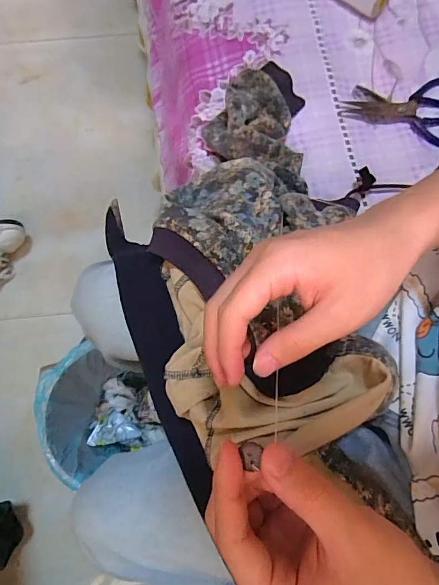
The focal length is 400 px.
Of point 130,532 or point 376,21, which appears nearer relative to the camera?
point 130,532

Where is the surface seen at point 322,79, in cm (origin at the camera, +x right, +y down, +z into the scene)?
(14.3, -29.3, 60.9)

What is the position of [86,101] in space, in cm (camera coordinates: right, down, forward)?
(-35.5, -49.9, 112.8)

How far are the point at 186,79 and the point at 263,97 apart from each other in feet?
0.512

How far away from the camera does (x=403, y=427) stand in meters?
0.342

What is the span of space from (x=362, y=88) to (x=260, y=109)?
151 millimetres

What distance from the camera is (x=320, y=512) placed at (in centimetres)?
16.9

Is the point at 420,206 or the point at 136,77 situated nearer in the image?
the point at 420,206

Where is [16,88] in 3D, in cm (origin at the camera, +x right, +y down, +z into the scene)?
(-54.5, -53.5, 112.9)

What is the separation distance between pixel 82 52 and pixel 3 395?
943 mm

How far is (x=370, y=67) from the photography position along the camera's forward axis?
631 mm

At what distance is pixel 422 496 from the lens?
0.325 meters

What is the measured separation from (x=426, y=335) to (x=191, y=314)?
0.212 metres

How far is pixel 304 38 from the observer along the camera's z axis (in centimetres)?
63.3

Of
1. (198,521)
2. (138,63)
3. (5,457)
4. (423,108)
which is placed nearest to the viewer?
(198,521)

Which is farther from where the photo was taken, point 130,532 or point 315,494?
point 130,532

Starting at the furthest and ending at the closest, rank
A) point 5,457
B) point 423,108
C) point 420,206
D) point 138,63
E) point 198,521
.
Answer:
point 138,63, point 5,457, point 423,108, point 198,521, point 420,206

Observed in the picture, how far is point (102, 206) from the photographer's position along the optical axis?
1.055 m

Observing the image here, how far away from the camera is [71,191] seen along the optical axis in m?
1.074

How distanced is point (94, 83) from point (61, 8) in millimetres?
274

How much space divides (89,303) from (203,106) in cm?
36.6

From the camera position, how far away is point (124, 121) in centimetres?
111.9

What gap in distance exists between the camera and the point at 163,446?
0.400 meters
